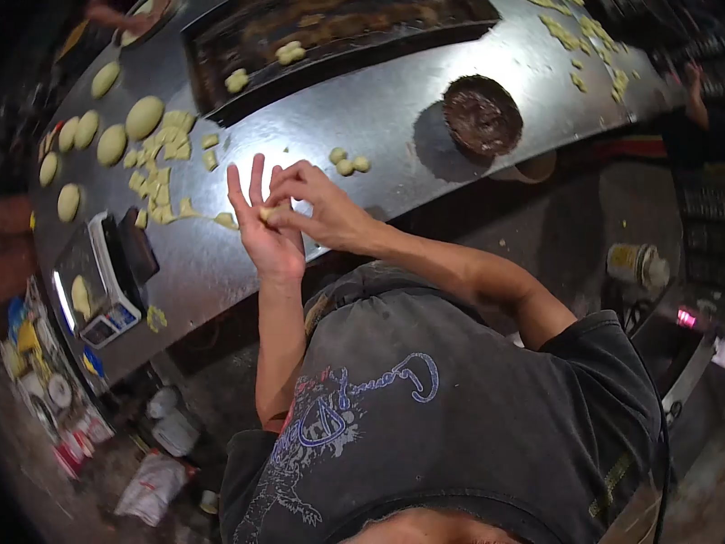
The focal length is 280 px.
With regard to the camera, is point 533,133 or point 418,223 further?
point 418,223

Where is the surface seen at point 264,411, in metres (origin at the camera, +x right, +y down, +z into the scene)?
(-0.154, 0.210, 0.368)

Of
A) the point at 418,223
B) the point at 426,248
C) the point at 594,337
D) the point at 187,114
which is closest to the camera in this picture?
the point at 594,337

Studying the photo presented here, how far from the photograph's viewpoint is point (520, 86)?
0.554 meters

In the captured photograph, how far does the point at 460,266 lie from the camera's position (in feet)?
1.103

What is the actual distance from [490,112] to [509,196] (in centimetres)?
100.4

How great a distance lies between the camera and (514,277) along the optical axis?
32.5 cm

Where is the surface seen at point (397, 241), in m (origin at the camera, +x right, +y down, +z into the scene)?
(0.041, -0.037, 0.333)

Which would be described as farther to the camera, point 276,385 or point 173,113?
point 173,113

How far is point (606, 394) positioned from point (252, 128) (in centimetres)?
75.2

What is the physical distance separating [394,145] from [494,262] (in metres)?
0.378

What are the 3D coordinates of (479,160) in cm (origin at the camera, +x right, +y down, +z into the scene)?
(27.2, -26.8, 58.2)

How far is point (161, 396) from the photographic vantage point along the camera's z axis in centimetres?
131.2

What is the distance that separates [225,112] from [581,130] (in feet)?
3.379

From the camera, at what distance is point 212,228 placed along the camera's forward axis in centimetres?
59.1

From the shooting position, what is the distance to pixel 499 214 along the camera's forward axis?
54.61 inches

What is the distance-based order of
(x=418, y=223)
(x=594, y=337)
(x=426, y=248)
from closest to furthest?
(x=594, y=337) < (x=426, y=248) < (x=418, y=223)

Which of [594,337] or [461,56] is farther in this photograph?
[461,56]

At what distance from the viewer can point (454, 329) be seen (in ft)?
0.891

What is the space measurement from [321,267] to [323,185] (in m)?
0.778

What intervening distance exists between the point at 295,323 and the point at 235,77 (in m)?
0.596

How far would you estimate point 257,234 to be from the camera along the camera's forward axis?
1.005ft

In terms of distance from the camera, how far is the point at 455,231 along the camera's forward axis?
4.649ft
